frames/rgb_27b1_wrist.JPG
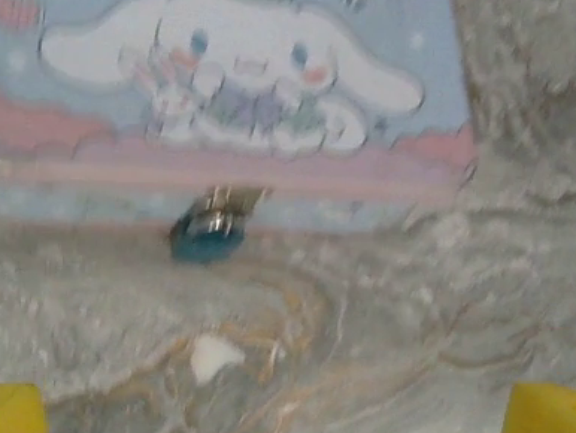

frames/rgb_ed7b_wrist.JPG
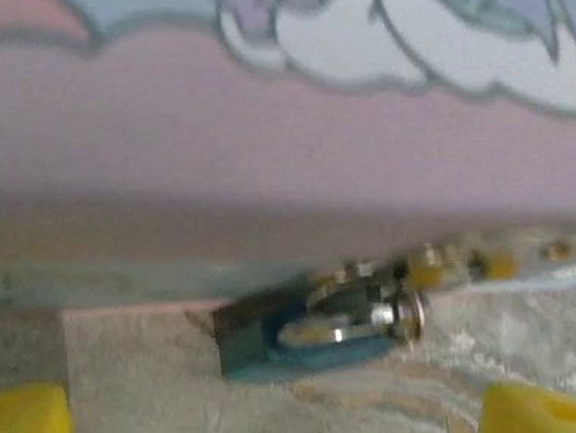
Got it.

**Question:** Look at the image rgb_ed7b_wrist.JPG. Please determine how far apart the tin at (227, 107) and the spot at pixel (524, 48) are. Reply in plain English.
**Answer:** Roughly 0.030 m in a straight line.

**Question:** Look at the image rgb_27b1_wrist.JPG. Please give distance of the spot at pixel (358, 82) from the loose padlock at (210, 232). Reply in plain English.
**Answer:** 0.075 m or so.

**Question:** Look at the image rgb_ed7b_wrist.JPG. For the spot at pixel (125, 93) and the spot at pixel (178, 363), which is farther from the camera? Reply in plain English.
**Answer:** The spot at pixel (178, 363) lies farther out.

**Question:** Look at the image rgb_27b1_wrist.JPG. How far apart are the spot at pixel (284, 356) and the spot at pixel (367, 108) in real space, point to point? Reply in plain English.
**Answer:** Around 0.109 m, point to point.

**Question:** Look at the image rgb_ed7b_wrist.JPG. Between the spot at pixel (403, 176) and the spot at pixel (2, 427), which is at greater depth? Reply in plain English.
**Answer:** The spot at pixel (2, 427) is further.

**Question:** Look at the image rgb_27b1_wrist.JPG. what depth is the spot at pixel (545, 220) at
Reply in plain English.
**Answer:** 0.315 m, roughly.

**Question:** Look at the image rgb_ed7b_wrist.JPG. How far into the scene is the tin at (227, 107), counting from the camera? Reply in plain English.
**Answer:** I'd estimate 0.040 m.

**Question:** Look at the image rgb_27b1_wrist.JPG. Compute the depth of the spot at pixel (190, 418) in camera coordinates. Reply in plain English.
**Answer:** Around 0.227 m.

